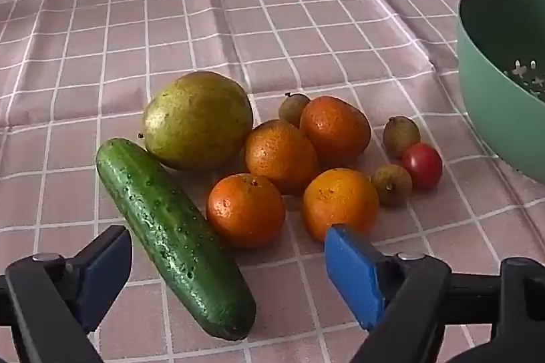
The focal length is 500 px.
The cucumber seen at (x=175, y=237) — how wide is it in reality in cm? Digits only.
3.6
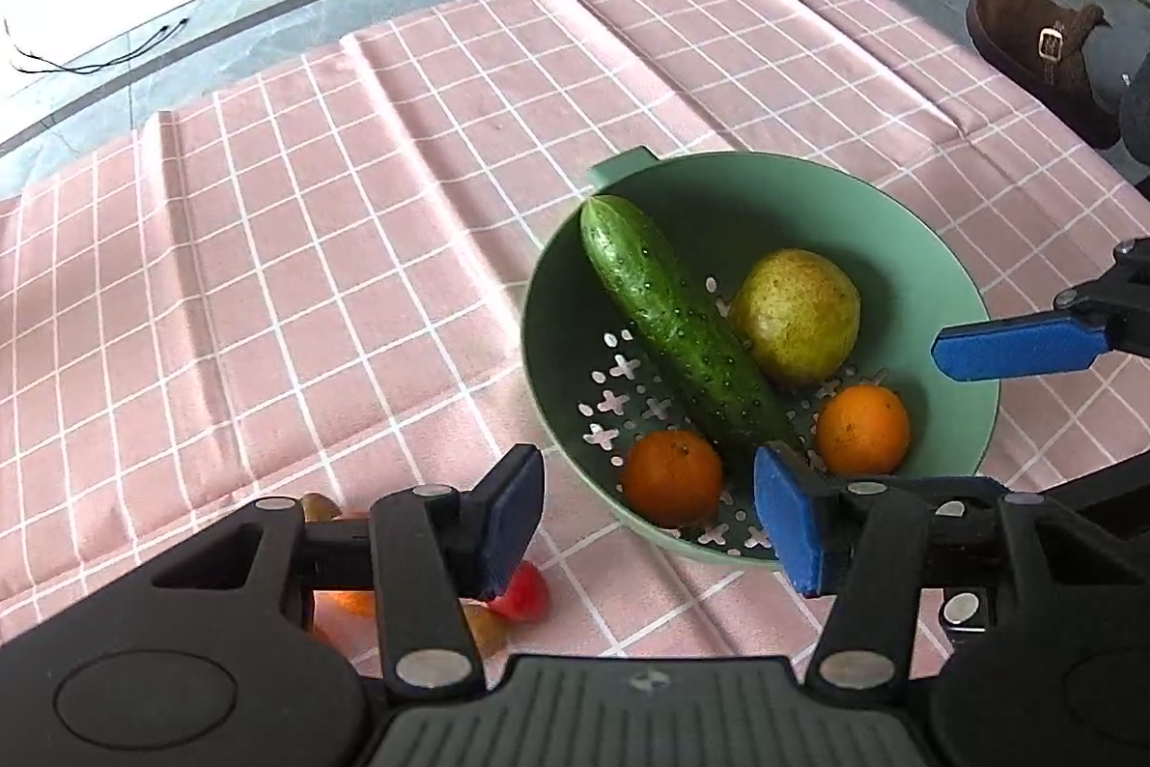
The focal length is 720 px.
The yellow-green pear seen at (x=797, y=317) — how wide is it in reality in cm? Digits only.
5.9
